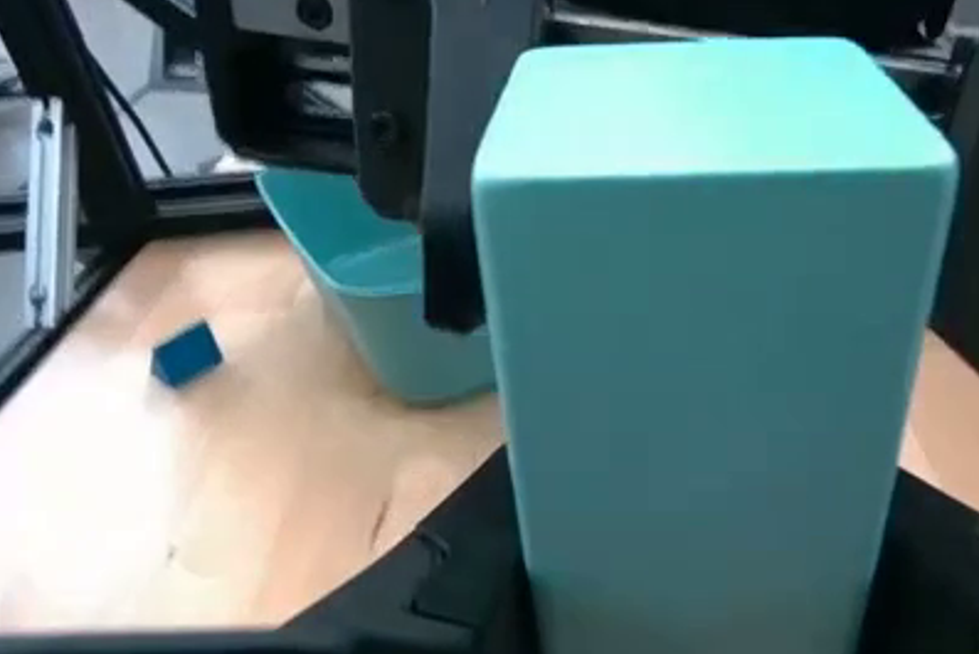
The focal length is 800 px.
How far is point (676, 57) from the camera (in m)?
0.073
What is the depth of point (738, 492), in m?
0.065
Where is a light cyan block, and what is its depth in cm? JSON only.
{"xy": [711, 349], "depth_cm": 5.8}
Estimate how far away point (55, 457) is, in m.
0.392
